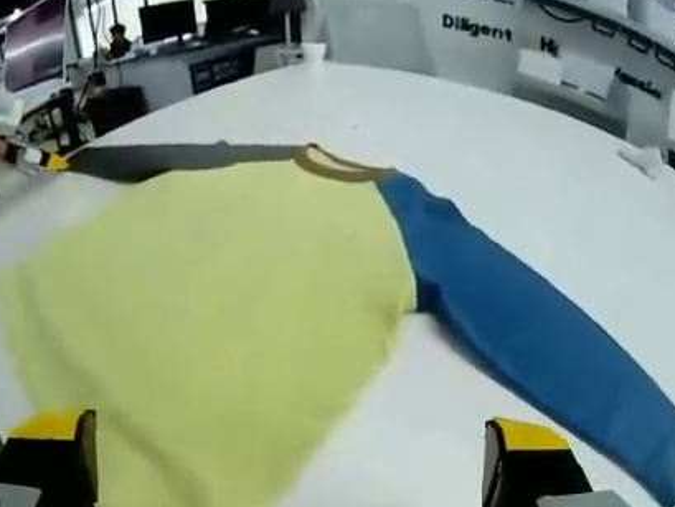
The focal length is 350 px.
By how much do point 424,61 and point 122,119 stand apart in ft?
7.242

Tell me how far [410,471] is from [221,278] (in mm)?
199

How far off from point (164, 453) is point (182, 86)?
7.640 feet

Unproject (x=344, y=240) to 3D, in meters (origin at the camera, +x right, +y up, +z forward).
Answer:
(0.006, 0.012, 0.311)

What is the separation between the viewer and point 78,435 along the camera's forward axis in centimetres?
6.7

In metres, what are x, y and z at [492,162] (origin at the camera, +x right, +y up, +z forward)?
(0.235, 0.134, 0.475)

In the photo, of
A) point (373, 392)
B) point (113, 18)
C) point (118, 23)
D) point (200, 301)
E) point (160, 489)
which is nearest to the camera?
point (160, 489)

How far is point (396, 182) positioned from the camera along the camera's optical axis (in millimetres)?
391

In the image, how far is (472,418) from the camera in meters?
0.189

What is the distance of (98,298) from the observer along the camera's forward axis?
243 millimetres

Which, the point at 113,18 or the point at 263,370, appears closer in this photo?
the point at 263,370

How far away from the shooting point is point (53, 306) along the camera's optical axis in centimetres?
23.0

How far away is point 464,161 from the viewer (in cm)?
46.9

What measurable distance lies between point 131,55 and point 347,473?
113.60 inches

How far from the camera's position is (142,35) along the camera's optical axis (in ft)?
6.692

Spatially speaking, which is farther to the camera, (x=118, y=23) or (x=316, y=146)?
(x=118, y=23)

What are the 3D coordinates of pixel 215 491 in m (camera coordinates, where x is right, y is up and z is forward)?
(-0.060, -0.127, 0.145)

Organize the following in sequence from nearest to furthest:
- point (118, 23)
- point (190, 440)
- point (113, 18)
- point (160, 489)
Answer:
point (160, 489) → point (190, 440) → point (118, 23) → point (113, 18)

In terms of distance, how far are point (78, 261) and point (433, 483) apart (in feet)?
1.160

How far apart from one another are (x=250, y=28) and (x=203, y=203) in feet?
8.724

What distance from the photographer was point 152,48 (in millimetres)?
2020

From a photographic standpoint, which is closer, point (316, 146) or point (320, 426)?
point (320, 426)

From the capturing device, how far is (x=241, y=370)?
8.17 inches
